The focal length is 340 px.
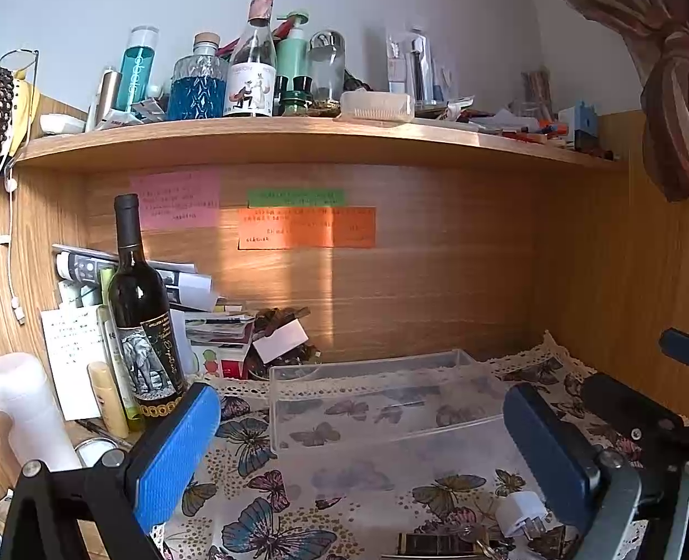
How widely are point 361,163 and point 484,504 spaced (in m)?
0.452

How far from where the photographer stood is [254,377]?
0.436 meters

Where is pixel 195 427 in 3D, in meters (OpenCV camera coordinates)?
(-0.046, 0.044, 0.089)

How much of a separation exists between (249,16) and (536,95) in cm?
44.8

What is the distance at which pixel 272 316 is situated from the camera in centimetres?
48.0

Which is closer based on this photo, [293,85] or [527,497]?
[527,497]

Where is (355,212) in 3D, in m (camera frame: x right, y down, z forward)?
(0.016, -0.101, 0.502)

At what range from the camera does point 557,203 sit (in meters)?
0.487

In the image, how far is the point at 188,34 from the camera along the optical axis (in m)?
0.406

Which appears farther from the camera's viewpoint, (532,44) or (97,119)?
(532,44)

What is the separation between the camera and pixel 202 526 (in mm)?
218

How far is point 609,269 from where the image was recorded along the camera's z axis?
0.381 metres

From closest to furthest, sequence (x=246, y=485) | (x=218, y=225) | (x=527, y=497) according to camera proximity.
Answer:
(x=527, y=497), (x=246, y=485), (x=218, y=225)

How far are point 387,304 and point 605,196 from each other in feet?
1.268

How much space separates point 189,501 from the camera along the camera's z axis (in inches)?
9.74

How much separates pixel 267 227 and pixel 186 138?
9.19 inches

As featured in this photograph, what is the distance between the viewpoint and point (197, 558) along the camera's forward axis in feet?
0.606

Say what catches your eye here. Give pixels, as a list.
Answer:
- butterfly-print lace-edged cloth (273, 530)
